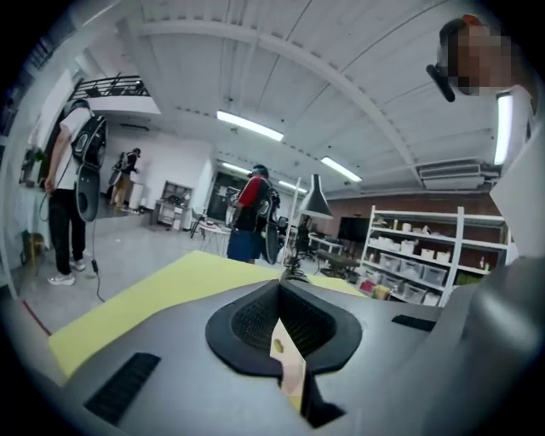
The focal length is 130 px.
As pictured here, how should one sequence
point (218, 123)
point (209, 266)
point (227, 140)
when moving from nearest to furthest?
point (209, 266) → point (218, 123) → point (227, 140)

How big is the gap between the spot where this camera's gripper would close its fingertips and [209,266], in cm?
45.7

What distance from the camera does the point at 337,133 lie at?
2.01 meters

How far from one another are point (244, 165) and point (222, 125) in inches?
77.20

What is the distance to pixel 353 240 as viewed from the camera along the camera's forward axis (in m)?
3.45

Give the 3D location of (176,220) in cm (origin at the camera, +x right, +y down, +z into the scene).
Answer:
(-257.5, 5.3, 285.7)

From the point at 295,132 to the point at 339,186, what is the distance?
2877 millimetres

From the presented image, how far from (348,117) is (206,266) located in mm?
2552

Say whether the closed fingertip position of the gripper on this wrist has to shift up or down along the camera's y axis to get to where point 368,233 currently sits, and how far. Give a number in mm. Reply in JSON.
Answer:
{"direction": "down", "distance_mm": 344}

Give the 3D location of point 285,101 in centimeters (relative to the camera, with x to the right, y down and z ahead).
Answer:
(15.7, -185.2, 162.3)

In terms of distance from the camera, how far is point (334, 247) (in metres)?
4.03

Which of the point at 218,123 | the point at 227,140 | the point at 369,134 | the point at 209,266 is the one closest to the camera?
the point at 209,266

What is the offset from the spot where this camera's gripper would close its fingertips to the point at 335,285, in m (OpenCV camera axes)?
(0.294, 0.292, 0.468)

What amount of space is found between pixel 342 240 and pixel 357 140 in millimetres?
2978

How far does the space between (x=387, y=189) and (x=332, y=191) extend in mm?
2107

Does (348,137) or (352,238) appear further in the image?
(352,238)

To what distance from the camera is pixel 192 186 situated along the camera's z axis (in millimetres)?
3189

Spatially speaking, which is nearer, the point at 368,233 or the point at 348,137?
the point at 348,137

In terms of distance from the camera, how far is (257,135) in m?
2.73

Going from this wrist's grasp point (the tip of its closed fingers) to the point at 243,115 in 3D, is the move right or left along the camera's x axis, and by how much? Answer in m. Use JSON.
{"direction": "left", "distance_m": 0.636}

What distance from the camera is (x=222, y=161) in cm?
421.3

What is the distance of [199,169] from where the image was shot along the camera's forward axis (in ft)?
10.64

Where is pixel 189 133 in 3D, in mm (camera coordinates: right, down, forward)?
(-2470, -2435, 2871)

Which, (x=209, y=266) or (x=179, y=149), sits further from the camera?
(x=179, y=149)

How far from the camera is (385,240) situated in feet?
7.97

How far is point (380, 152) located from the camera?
6.572 feet

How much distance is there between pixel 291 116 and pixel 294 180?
3.06 m
